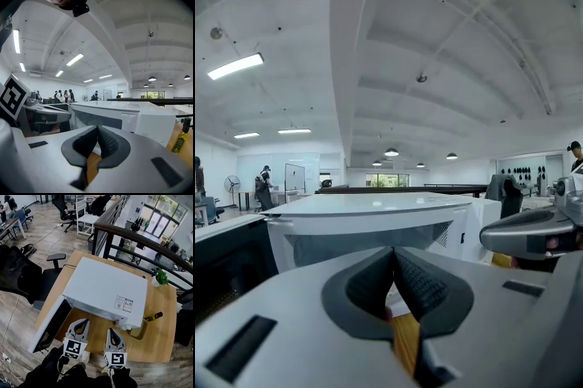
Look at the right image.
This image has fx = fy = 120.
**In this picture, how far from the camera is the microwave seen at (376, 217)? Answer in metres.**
about 0.18 m

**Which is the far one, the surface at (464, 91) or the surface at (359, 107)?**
the surface at (359, 107)

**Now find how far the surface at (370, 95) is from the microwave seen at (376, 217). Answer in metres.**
about 4.19 m

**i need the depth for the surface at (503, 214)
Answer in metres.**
about 1.14 m

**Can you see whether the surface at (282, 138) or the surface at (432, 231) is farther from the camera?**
the surface at (282, 138)

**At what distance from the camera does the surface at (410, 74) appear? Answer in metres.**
about 2.30 m

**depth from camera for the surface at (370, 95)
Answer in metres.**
about 3.04 m

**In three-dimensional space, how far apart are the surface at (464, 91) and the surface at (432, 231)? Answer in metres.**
about 4.47 m

